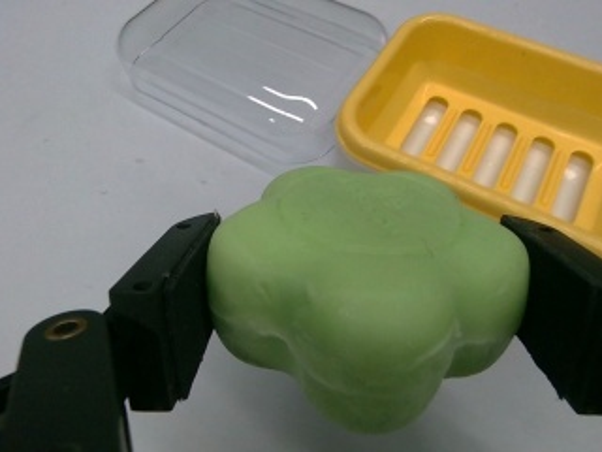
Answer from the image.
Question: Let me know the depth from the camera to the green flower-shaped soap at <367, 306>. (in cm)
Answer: 6.3

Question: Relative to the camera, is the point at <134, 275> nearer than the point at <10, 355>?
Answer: Yes

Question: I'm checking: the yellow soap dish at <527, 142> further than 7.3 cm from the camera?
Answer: Yes

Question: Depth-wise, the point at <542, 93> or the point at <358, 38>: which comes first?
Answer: point at <542, 93>

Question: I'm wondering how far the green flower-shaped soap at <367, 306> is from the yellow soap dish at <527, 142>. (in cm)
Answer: 16.1

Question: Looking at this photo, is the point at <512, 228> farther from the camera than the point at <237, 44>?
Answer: No

